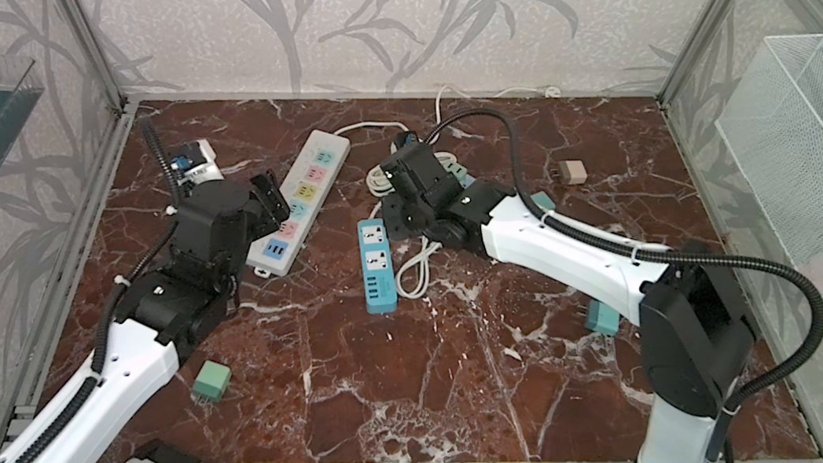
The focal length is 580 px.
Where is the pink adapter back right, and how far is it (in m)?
(574, 173), 1.091 m
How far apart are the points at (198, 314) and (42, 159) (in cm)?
64.9
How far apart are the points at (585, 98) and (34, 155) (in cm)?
109.2
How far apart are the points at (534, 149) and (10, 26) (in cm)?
96.4
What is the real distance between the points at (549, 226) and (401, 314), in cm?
42.7
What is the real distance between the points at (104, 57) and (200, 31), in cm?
21.3
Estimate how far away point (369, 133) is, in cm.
118.7
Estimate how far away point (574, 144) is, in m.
1.174
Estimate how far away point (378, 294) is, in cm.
92.7
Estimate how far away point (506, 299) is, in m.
0.956
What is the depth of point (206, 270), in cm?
57.4
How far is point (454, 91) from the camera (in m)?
1.248
